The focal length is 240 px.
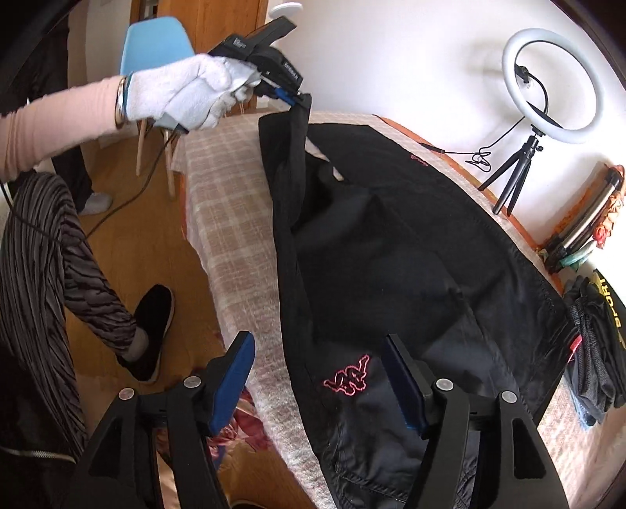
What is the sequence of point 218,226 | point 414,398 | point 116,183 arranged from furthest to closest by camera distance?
point 116,183
point 218,226
point 414,398

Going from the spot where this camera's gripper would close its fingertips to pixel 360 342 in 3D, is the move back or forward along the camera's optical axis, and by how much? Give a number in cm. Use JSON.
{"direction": "forward", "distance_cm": 5.8}

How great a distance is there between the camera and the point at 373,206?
269 mm

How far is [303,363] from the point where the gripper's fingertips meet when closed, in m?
0.06

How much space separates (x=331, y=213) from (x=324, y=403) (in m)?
0.18

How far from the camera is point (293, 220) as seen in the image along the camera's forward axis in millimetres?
243

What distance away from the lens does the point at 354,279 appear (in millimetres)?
218

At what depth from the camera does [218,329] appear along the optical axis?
561mm

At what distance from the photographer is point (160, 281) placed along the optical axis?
609mm

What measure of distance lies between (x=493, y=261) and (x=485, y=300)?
0.319 ft

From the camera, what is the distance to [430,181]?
0.39 m

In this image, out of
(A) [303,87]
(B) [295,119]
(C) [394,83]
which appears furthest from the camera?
(A) [303,87]

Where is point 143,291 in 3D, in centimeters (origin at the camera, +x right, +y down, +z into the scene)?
(-50.4, 5.8, 57.8)

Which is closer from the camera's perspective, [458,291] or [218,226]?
[458,291]

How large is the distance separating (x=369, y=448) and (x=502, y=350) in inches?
7.25

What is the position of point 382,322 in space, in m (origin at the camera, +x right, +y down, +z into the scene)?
(0.058, 0.044, 0.199)

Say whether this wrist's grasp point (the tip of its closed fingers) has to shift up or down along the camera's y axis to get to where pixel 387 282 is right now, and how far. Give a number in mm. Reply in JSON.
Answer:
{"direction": "up", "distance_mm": 27}

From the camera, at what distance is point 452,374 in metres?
0.18

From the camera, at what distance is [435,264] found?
23.6 centimetres

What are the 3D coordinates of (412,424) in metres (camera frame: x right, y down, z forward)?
(0.033, 0.052, 0.065)

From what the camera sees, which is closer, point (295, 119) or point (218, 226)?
point (218, 226)

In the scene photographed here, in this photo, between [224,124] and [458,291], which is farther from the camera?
[224,124]

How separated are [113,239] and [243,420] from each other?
766 mm

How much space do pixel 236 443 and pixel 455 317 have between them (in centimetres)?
48.8

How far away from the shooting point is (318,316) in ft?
0.64

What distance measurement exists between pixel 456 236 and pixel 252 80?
0.35m

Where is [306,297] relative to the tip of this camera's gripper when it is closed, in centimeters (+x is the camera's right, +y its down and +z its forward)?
(-0.9, -1.5, 7.3)
